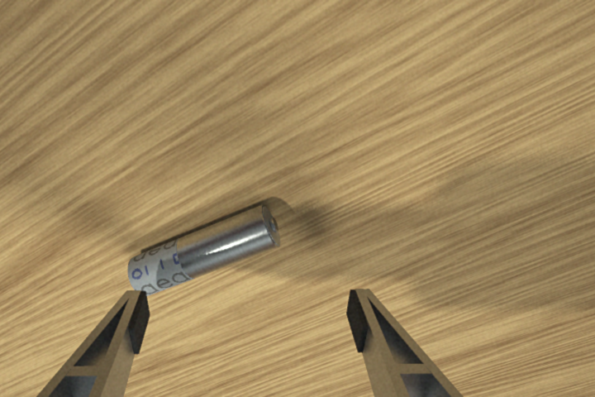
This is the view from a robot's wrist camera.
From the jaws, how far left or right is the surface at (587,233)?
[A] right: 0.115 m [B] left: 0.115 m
A
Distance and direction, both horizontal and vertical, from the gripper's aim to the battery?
Left: 0.013 m; up: 0.011 m.
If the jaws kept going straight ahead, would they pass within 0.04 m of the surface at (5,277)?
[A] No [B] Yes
A
